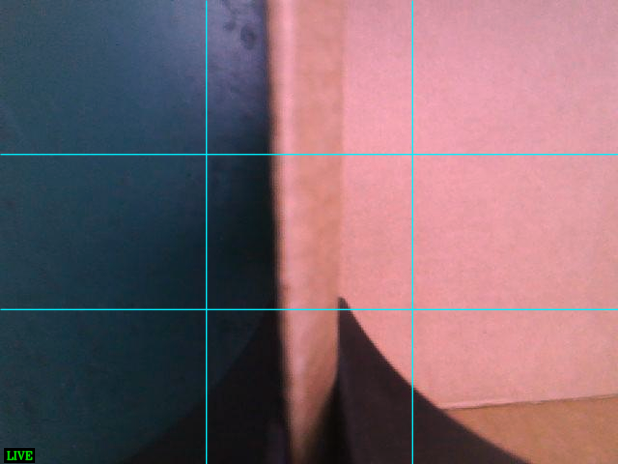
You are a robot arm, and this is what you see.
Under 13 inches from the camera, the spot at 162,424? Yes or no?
yes
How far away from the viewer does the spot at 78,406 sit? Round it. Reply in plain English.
7 inches, roughly.
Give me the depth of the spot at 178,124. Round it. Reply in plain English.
The camera is 6 inches from the spot at 178,124.
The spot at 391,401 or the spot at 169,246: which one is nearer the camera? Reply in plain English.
I'd say the spot at 391,401.
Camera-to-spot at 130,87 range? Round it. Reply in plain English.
Roughly 6 inches.
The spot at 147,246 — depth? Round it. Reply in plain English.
The spot at 147,246 sits about 6 inches away.
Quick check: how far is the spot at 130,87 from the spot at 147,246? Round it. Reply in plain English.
Close to 2 inches.
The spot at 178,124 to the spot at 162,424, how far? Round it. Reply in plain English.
Looks like 4 inches.
